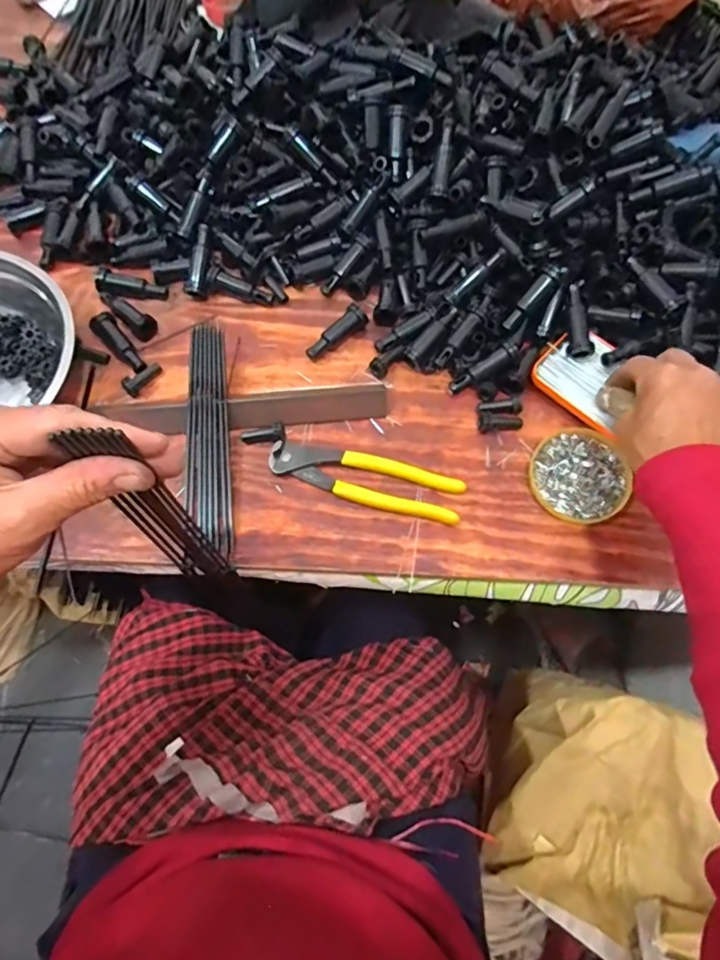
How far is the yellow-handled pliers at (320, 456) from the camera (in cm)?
46.4
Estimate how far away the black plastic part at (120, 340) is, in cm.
51.4
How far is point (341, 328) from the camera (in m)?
0.507
